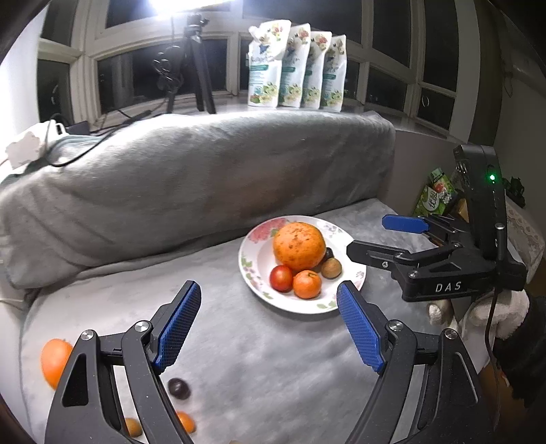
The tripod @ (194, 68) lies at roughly 27 centimeters from the camera.
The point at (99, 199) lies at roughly 20 centimeters from the camera.
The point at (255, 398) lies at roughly 16 centimeters from the camera.
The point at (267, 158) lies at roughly 29 centimeters from the camera.
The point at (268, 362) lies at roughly 20 centimeters from the camera.
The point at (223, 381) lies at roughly 18 centimeters from the camera.
